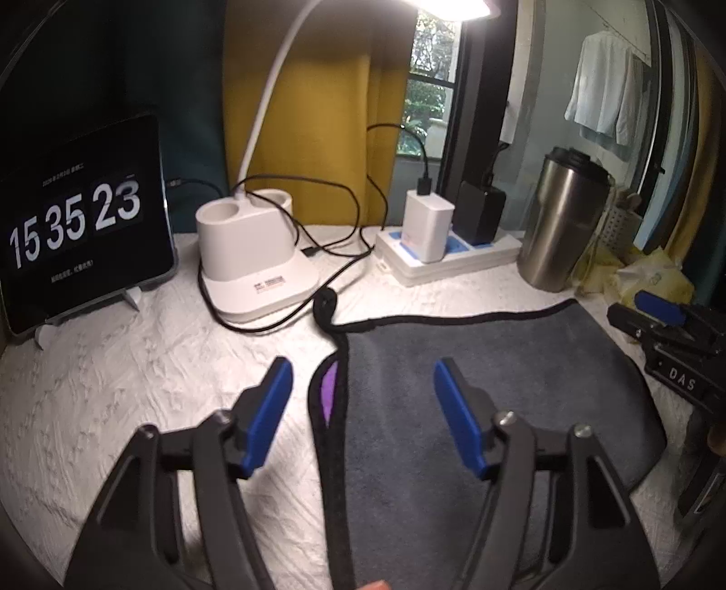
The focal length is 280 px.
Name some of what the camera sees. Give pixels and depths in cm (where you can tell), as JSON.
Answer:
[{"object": "grey towel", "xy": [490, 381], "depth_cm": 17.5}, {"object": "tablet clock", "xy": [77, 227]}, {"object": "power strip", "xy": [449, 259], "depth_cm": 27.0}]

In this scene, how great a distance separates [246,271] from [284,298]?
1.74 inches

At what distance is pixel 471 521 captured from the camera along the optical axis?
100 mm

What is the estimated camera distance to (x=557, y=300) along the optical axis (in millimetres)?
274

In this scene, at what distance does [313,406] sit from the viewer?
0.160m

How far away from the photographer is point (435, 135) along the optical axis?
83.00 inches

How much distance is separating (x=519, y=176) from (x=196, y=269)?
7.727ft

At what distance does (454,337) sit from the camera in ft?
0.676

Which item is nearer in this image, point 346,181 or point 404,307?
point 404,307

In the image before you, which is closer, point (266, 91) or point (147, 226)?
point (266, 91)

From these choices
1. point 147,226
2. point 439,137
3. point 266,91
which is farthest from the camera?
point 439,137

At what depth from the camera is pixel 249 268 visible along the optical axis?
0.229m

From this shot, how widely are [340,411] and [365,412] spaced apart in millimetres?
15

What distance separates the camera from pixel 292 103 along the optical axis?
0.190m

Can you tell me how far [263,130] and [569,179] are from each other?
0.299 m

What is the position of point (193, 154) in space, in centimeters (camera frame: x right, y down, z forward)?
(-17.6, -14.7, 22.4)

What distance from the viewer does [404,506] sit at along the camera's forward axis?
0.109 m

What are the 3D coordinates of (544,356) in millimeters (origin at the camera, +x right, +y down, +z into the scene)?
(154, 52, 195)
